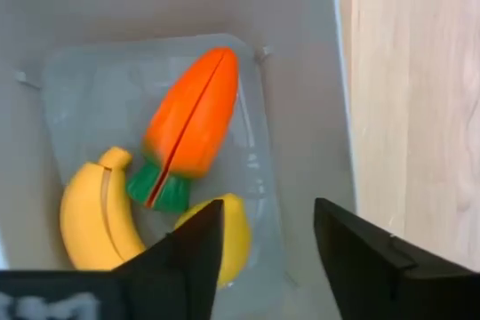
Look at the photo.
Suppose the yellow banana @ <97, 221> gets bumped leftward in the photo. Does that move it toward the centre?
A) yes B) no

B

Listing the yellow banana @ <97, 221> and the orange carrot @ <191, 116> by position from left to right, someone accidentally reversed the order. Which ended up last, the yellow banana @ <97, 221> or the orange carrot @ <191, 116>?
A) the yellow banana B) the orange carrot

A

